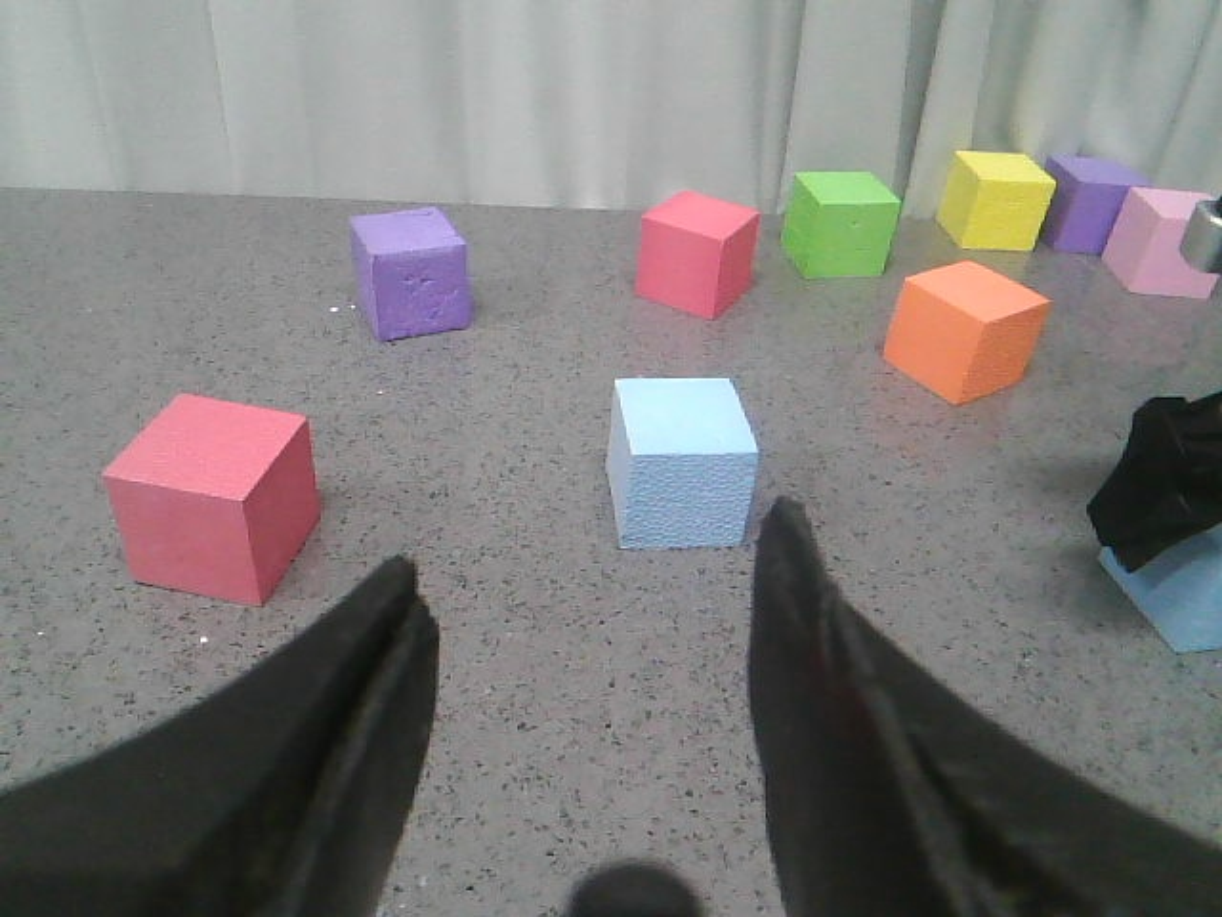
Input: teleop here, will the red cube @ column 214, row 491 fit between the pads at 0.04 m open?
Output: no
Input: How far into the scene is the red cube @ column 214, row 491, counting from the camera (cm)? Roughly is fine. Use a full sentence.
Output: From the viewpoint of this photo, the red cube @ column 214, row 491 is 37 cm away.
